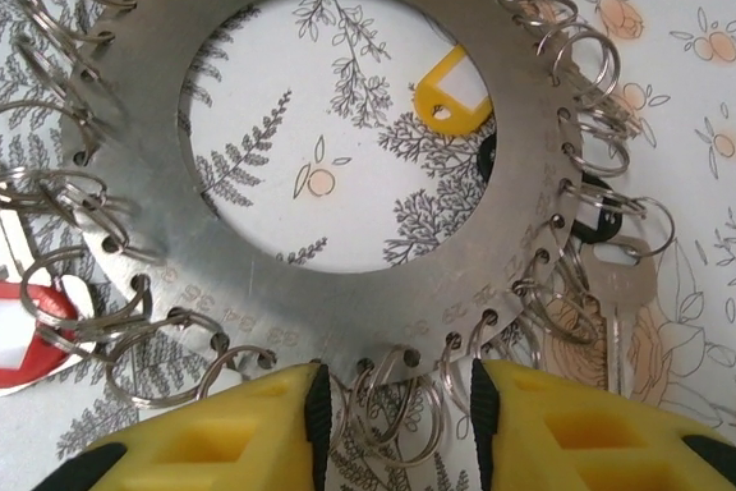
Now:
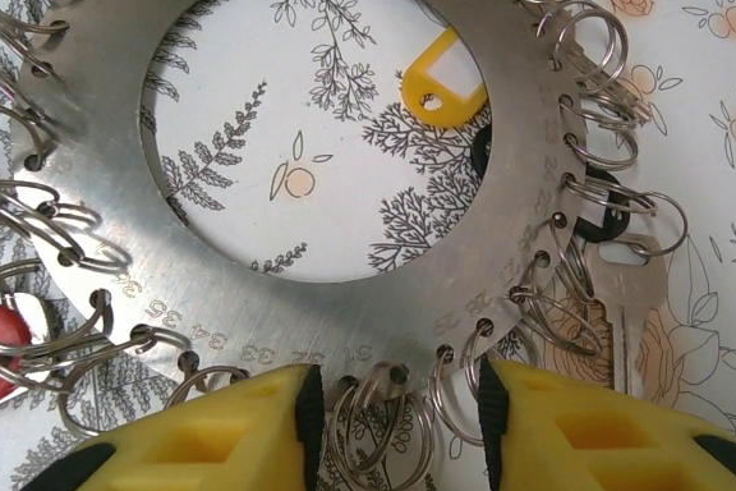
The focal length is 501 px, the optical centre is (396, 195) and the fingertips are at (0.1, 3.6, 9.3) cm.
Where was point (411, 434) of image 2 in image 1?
[421, 415]
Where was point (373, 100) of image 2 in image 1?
[388, 109]
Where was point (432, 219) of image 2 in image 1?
[441, 218]
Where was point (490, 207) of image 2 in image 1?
[494, 209]
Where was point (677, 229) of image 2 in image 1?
[665, 232]
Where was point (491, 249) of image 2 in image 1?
[495, 247]
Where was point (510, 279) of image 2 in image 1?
[513, 274]
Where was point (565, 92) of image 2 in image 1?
[563, 106]
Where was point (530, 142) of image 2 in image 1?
[531, 150]
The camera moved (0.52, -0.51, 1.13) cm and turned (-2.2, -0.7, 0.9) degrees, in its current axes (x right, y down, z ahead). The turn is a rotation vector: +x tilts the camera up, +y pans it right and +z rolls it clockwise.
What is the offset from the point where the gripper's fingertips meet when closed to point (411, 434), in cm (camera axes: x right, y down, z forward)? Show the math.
In image 1: (421, 415)
Lens distortion: small
Corrected for the turn = (421, 415) rotated by (2.2, 0.7, -0.9) degrees = (430, 392)
Shift in y = 392 − 434 = -42 px
Pixels from centre = 392 − 195 = 197 px
Depth = (focal length × move down − pixels from centre × move ahead) ÷ shift = (501 × (-0.51) − 197 × 1.13) ÷ (-42) = (-255.51 − 222.61) ÷ (-42) = -478.12 ÷ (-42) = 11.4 cm
Right of the camera = (x − centre x) × depth ÷ focal length = (411 − 396) × 11.4 ÷ 501 = 0.3 cm
Down from the camera = (y − centre y) × depth ÷ focal length = (434 − 195) × 11.4 ÷ 501 = 5.4 cm
Offset = (right, down, depth) − fingertips = (0.3, 5.4, 11.4) − (0.1, 3.6, 9.3) = (0.2, 1.8, 2.1) cm
If I closed now, would that point be between the fingertips? no
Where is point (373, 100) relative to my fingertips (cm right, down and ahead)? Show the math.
In image 1: (388, 109)
Lens distortion: small
Corrected for the turn = (388, 109) rotated by (2.2, 0.7, -0.9) degrees = (393, 89)
Shift in x = 393 − 373 = 20 px
Pixels from centre = 393 − 396 = -3 px
Depth = (focal length × move right − pixels from centre × move ahead) ÷ shift = (501 × 0.52 − (-3) × 1.13) ÷ 20 = (260.52 − (-3.39)) ÷ 20 = 263.91 ÷ 20 = 13.2 cm
Right of the camera = (x − centre x) × depth ÷ focal length = (373 − 396) × 13.2 ÷ 501 = -0.6 cm
Down from the camera = (y − centre y) × depth ÷ focal length = (100 − 195) × 13.2 ÷ 501 = -2.5 cm
Offset = (right, down, depth) − fingertips = (-0.6, -2.5, 13.2) − (0.1, 3.6, 9.3) = (-0.7, -6.1, 3.9) cm
If I closed now, would that point be between the fingertips? no
